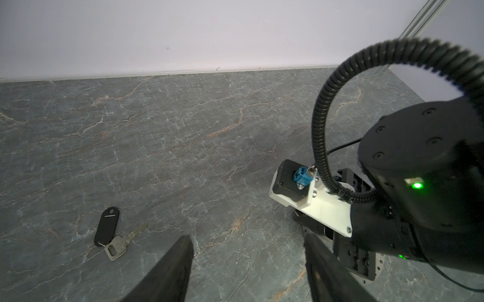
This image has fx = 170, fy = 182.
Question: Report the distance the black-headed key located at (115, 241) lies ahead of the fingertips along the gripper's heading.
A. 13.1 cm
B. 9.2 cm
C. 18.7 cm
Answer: B

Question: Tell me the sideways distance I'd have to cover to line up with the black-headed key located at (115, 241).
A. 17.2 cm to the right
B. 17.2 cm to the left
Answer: B

